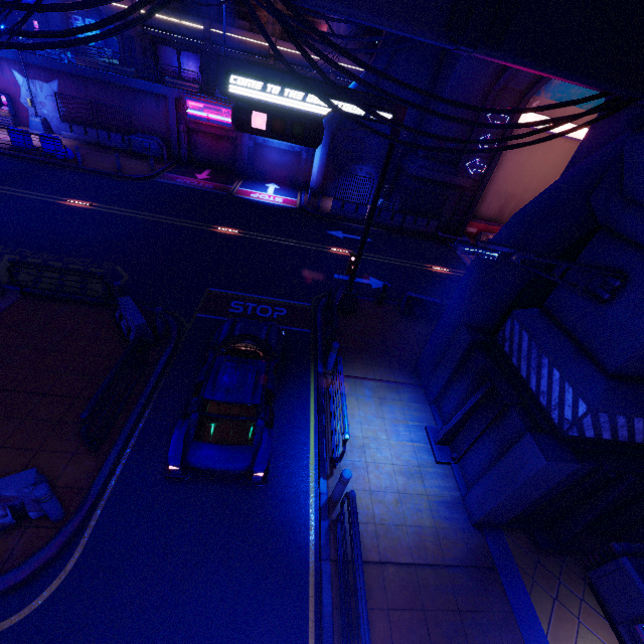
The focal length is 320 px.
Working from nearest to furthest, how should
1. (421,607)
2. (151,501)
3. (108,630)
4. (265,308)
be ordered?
1. (108,630)
2. (421,607)
3. (151,501)
4. (265,308)

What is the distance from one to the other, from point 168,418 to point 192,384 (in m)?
1.18

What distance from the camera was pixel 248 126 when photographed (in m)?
9.33

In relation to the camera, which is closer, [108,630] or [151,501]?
[108,630]

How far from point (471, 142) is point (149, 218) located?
50.8ft

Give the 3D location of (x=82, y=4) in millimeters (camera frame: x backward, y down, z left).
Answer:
(-5922, -5839, 4414)

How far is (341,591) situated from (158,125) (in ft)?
97.7

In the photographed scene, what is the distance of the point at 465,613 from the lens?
605 cm

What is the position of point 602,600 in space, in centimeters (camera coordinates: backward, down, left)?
(-645, 557, -561)

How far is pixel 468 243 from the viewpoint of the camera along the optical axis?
5344mm

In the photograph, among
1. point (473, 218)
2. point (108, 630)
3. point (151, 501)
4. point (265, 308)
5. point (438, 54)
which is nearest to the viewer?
point (108, 630)

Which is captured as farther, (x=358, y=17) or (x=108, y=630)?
(x=358, y=17)

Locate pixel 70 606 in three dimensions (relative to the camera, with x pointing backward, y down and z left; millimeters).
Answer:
(-5219, 4607, 4069)

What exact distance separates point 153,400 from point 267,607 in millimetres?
5321

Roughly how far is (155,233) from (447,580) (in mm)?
16852

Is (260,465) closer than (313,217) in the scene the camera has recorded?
Yes

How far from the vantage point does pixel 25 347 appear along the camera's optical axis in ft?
28.6

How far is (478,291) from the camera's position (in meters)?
8.44

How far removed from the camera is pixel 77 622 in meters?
5.09

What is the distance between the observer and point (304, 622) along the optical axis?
18.5 feet

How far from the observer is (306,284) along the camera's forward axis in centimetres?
1473

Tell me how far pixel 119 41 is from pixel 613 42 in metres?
36.6

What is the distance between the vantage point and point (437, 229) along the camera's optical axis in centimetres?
2389
